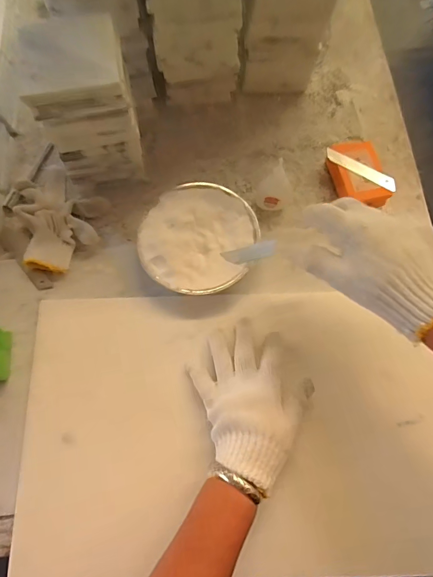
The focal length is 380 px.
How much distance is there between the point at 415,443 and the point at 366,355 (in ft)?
0.363

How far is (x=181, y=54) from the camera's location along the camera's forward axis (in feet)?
1.559

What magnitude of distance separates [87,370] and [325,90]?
1.792 ft

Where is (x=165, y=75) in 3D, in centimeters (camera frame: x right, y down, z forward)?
(-6.7, -28.2, 49.9)

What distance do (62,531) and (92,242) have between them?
13.23 inches

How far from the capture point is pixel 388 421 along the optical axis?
0.445 meters

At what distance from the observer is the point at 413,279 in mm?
300

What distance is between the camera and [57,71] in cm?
38.8

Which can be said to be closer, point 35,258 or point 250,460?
point 250,460

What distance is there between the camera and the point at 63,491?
1.380 feet

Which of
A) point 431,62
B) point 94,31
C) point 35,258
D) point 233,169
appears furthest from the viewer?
point 431,62

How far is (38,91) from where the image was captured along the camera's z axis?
37.8 centimetres

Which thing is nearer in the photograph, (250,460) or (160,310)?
(250,460)

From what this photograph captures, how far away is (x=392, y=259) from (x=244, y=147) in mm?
341

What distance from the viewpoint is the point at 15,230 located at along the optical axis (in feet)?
1.726

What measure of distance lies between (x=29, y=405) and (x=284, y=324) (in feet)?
1.039

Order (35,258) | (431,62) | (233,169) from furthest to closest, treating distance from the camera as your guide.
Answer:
(431,62)
(233,169)
(35,258)

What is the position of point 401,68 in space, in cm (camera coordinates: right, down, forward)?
(81.3, -96.7, 166.2)

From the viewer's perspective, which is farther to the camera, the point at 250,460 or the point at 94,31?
the point at 94,31

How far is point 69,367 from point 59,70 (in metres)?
0.325

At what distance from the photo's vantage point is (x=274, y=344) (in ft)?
1.445

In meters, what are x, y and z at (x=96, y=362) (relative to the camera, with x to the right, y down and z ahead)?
(-0.146, 0.090, 0.458)

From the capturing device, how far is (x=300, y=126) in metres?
0.579
